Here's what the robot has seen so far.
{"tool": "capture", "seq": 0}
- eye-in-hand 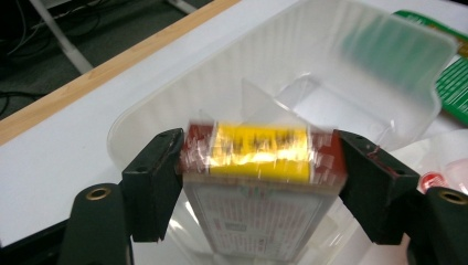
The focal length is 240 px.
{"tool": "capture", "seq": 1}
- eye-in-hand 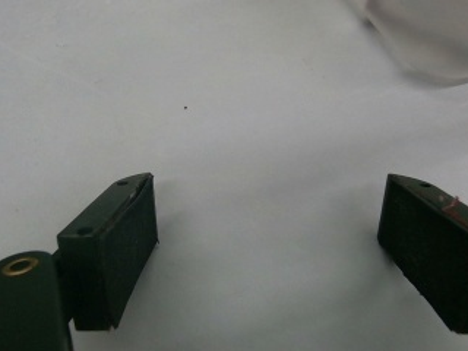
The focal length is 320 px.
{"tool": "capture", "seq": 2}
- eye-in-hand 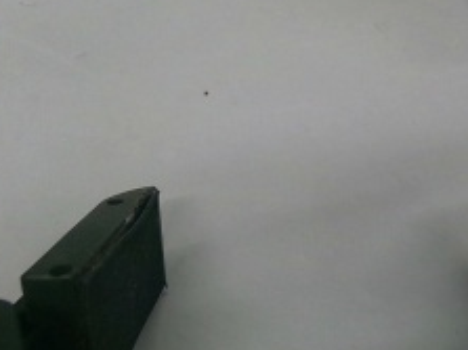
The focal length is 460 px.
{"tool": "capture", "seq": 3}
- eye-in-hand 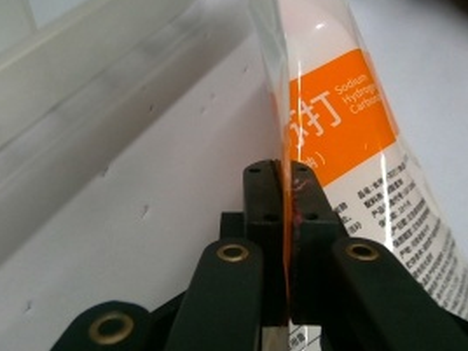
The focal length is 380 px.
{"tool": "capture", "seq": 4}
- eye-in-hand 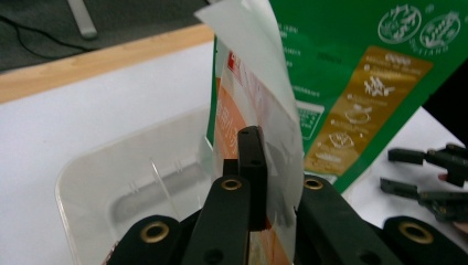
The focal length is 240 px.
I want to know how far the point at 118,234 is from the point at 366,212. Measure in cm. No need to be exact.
around 33 cm
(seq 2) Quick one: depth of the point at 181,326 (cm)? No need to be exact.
around 12 cm
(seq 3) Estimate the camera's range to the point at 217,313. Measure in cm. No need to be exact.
around 6 cm
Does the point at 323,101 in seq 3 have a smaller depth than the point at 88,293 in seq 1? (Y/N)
N
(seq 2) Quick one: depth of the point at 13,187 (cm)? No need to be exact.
around 16 cm
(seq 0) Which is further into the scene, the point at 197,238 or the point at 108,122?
the point at 108,122
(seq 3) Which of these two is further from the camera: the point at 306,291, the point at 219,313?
the point at 306,291
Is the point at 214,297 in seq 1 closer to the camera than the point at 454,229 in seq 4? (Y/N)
Y
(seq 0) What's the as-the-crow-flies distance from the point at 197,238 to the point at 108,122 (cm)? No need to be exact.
around 18 cm
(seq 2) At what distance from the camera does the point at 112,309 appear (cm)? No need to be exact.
around 8 cm
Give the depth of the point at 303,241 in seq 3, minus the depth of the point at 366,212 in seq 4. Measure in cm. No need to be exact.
-27 cm
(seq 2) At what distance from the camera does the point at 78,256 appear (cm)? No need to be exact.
around 8 cm
